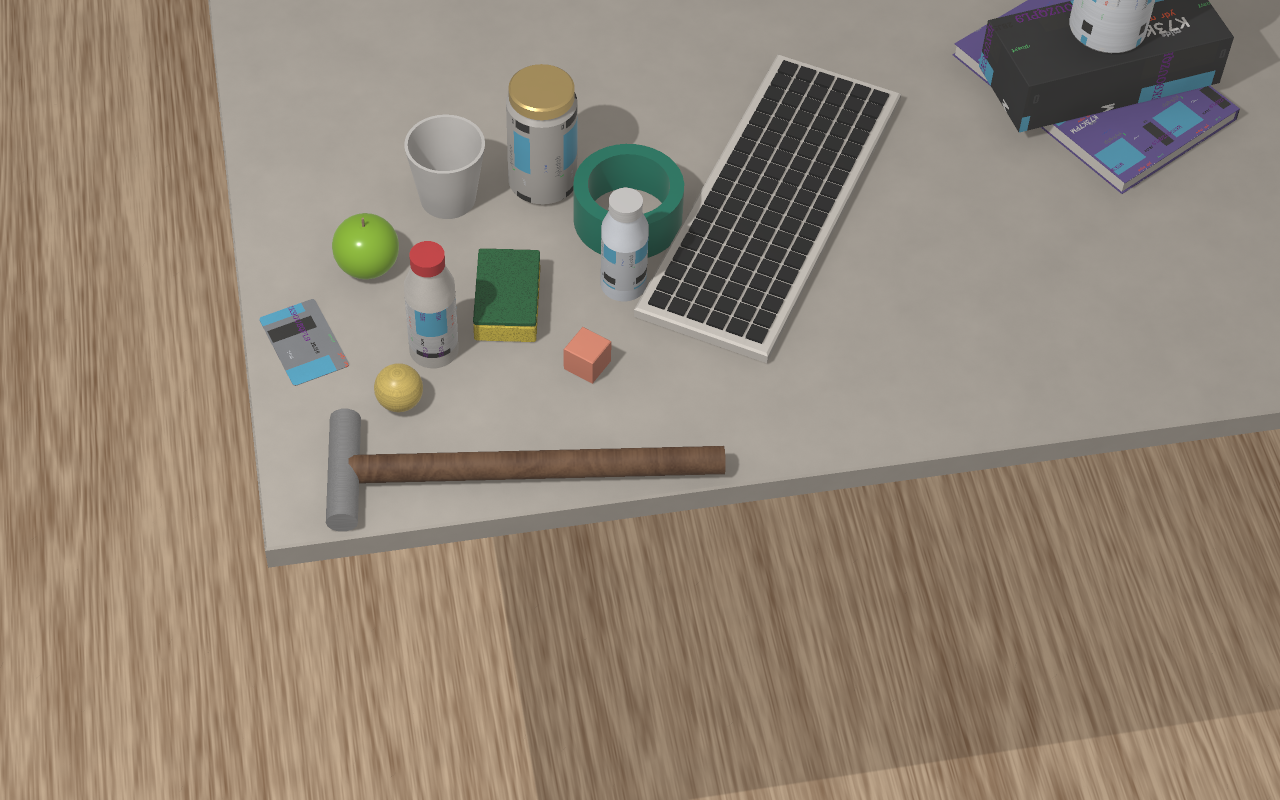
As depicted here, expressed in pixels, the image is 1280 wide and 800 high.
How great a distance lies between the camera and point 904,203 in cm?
222.5

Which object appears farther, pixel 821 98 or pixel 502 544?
pixel 502 544

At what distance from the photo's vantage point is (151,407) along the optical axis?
312.9cm

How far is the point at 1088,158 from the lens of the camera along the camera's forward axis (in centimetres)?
225.5

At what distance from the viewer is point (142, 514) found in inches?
119.12

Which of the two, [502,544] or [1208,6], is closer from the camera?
[1208,6]

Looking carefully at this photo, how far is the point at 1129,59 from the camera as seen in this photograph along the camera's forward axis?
223.4cm

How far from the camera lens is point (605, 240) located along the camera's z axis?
2090 mm

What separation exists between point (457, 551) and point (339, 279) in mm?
906

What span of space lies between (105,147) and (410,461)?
5.187 feet

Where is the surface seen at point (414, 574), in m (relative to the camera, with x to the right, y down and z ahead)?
(-0.287, 0.222, 2.981)

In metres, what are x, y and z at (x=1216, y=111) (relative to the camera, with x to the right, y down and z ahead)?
(0.562, -0.281, 2.285)

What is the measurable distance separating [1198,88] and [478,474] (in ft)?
2.740

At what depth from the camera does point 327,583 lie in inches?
116.92

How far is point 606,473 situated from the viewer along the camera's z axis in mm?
2010

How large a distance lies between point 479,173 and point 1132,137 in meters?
0.631

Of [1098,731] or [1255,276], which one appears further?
[1098,731]
